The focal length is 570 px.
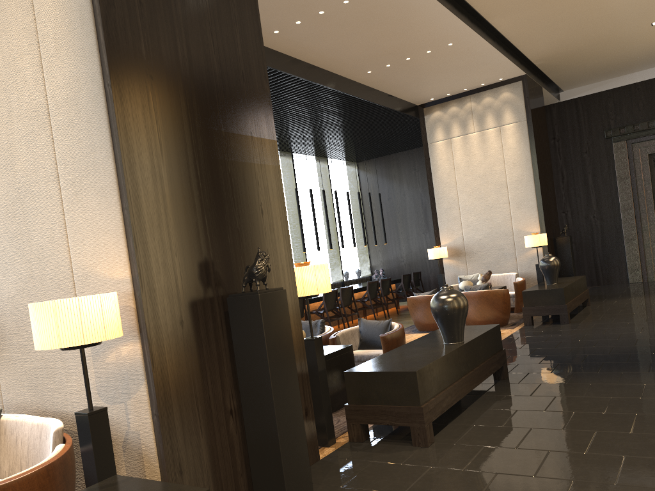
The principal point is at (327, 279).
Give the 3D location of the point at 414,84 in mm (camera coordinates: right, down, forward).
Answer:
(1501, -3377, 9804)

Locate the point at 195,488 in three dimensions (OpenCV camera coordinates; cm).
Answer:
(-51, 81, 220)

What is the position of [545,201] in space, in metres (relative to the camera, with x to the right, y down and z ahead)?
(4.03, -1.44, 10.44)

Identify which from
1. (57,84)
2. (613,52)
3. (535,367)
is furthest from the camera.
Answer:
(613,52)

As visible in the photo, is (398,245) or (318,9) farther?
(398,245)

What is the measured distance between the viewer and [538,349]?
652 centimetres

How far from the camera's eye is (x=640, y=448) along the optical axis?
3.30 meters

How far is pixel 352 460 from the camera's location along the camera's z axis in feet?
12.2

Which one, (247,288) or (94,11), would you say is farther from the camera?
(247,288)

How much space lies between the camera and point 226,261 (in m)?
3.26

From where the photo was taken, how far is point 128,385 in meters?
2.91

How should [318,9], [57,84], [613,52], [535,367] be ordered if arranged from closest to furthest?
1. [57,84]
2. [535,367]
3. [318,9]
4. [613,52]

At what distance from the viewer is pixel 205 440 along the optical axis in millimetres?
3000

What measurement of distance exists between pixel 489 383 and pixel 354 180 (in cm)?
1086

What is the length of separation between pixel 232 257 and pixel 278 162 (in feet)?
2.72

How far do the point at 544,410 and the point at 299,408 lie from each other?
6.80 ft

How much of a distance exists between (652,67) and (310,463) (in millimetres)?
11762

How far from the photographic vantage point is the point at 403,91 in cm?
1014

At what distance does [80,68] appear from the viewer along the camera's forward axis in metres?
2.87

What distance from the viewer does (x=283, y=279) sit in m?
3.69

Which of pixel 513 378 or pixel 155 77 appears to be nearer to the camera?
pixel 155 77

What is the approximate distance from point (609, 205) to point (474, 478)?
10.9m

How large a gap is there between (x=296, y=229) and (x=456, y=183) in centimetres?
386
